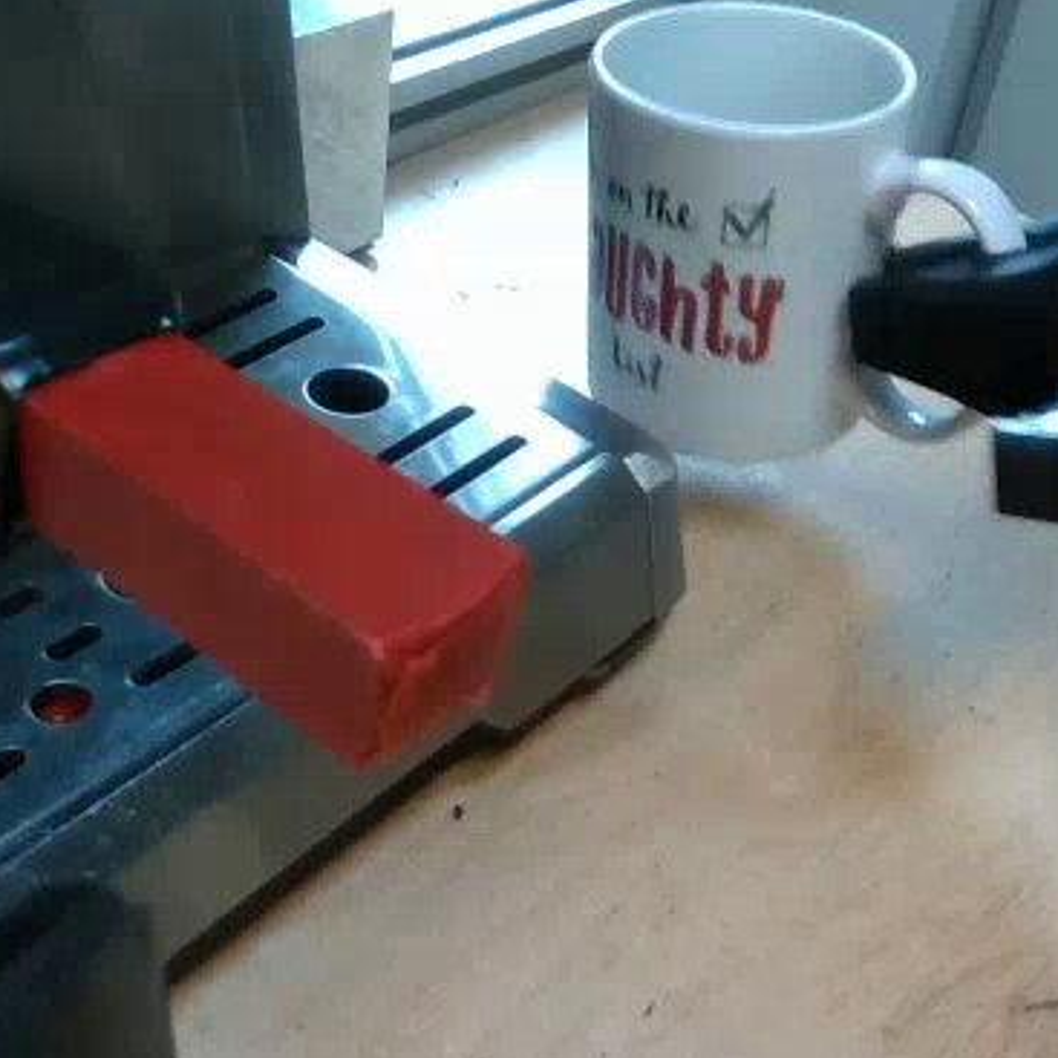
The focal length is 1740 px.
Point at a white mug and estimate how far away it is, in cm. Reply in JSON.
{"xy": [750, 171], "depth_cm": 40.3}
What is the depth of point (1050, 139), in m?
1.434
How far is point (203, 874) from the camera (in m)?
0.323
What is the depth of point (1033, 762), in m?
0.440
